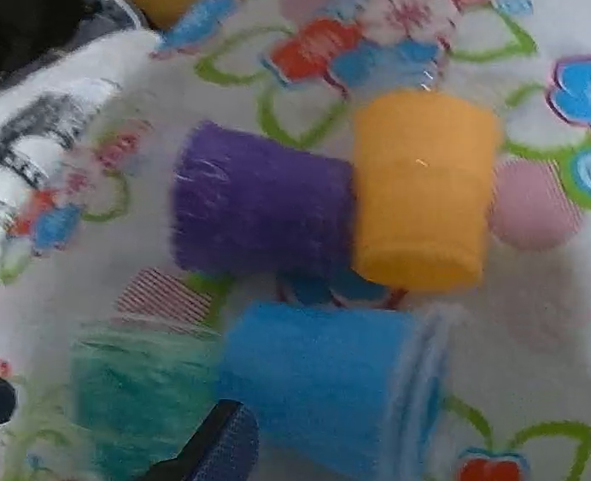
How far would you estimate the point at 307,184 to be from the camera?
0.705ft

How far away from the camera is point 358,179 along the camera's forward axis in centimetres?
22.0

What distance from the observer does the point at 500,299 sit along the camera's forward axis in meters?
0.224

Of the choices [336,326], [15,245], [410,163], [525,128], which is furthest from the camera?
[15,245]

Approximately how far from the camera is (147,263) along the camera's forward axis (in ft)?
0.927

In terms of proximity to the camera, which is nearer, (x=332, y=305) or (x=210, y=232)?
(x=210, y=232)

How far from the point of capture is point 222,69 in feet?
1.146

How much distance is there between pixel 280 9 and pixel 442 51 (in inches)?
5.25

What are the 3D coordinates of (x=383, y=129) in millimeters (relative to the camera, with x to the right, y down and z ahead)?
(35, -46, 212)

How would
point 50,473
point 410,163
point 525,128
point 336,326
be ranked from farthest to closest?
point 525,128
point 50,473
point 410,163
point 336,326

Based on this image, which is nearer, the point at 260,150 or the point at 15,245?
the point at 260,150

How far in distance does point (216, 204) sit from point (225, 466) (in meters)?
0.127

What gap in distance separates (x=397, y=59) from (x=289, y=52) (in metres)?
0.074

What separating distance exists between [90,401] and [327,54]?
0.253 metres

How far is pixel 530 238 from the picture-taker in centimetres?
23.4

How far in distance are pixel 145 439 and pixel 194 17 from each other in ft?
1.071

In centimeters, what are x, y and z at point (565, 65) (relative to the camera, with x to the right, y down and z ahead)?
(16.4, -11.4, 28.6)

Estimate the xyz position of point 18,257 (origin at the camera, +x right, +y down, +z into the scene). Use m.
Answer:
(-0.185, 0.009, 0.312)

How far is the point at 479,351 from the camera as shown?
0.215 m

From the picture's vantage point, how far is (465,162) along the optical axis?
201mm

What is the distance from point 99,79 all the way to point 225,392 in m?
0.504

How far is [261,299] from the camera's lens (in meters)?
0.255
